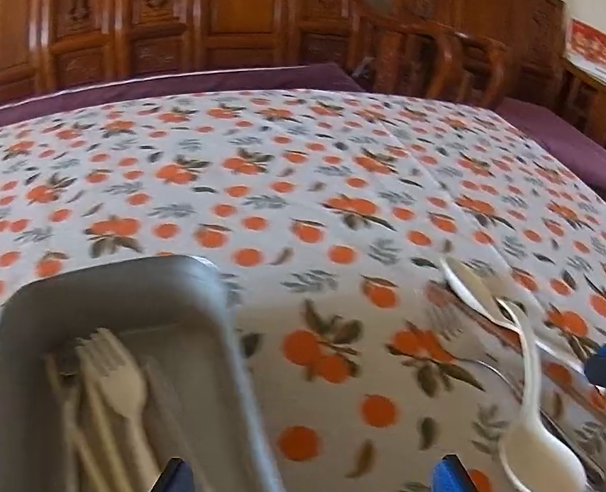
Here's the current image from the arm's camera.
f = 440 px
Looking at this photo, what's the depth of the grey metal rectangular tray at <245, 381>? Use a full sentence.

Looking through the camera, the grey metal rectangular tray at <245, 381> is about 17.3 centimeters away.

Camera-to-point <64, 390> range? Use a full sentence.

Point <64, 390> has a depth from the camera of 21.1 centimeters.

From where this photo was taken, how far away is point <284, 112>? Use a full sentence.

Point <284, 112> appears at a camera distance of 58.2 centimeters.

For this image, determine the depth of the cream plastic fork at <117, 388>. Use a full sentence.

The camera is separated from the cream plastic fork at <117, 388> by 20.9 centimeters.

